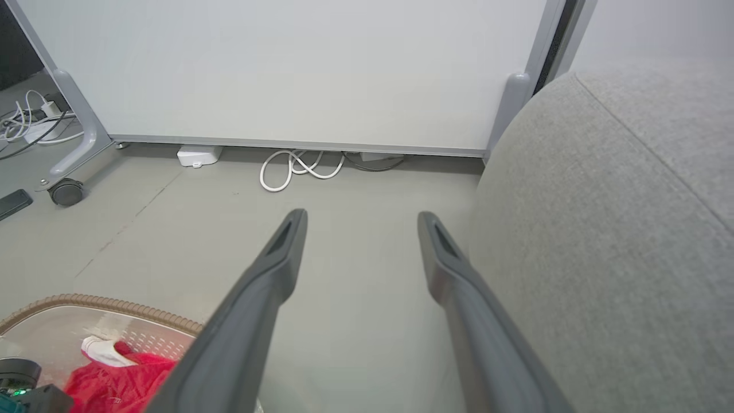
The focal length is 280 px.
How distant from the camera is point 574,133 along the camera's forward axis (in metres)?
0.194

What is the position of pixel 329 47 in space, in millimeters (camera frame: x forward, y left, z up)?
(500, 61, 284)

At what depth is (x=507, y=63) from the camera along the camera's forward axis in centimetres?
48.4

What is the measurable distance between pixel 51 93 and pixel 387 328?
1.365 meters

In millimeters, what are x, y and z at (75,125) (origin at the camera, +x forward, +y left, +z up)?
(911, 976, 272)

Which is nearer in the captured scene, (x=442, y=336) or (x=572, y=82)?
(x=572, y=82)

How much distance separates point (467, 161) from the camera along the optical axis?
715mm

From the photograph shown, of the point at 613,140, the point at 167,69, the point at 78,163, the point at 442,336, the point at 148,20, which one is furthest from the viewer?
the point at 78,163

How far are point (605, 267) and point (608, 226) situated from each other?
0.022 meters

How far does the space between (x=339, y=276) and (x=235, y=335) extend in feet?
1.408

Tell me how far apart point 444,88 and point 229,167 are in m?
0.543

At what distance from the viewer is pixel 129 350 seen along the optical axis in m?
0.321

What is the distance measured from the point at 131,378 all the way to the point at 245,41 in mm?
540

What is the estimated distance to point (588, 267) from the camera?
5.67 inches

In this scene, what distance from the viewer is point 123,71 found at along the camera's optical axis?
1.886 feet

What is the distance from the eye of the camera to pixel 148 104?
0.622 m

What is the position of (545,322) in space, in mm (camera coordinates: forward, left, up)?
(165, -110, -70)

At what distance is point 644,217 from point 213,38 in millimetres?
644

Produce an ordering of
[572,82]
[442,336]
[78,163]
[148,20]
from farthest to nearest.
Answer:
[78,163] → [148,20] → [442,336] → [572,82]

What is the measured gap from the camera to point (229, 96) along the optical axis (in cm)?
58.9

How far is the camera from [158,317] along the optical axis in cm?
26.9

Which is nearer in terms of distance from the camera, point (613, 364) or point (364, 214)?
point (613, 364)

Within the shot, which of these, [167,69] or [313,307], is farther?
[167,69]
